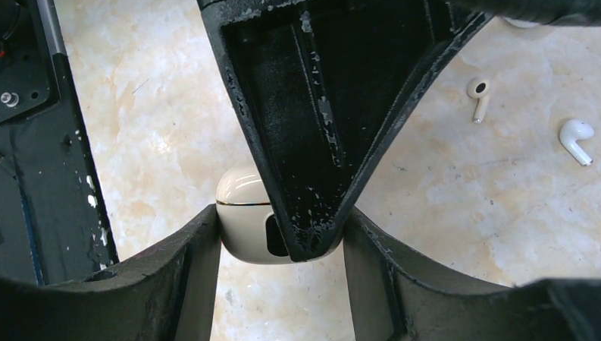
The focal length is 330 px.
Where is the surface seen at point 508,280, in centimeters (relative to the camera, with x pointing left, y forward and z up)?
(-13.9, 22.1, -7.4)

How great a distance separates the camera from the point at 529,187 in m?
0.228

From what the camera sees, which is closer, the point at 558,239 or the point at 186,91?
the point at 558,239

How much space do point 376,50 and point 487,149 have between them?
0.612 feet

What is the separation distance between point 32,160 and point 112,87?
0.094 m

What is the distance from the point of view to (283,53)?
0.287 ft

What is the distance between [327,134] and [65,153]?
28.0cm

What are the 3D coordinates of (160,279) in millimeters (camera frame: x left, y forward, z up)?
(31, 71, -24)

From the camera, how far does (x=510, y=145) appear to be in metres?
0.234

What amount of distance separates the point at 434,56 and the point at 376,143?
0.028 meters

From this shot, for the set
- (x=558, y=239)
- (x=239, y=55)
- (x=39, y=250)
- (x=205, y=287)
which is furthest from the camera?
(x=39, y=250)

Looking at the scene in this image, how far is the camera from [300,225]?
0.356 feet

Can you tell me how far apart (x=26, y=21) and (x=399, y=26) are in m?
0.362

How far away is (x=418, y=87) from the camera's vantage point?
9.1 cm

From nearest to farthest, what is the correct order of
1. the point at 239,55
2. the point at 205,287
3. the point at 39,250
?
the point at 239,55, the point at 205,287, the point at 39,250

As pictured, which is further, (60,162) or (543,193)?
(60,162)

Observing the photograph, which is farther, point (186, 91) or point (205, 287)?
point (186, 91)

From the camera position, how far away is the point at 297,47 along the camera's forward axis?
0.285 ft

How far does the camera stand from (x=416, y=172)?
24.0 centimetres

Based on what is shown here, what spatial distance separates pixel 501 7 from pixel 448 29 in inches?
0.72

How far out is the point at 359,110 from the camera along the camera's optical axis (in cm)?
9.5

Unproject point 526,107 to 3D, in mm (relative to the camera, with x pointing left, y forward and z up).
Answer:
(-163, 237, 45)

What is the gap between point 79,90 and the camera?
0.948ft
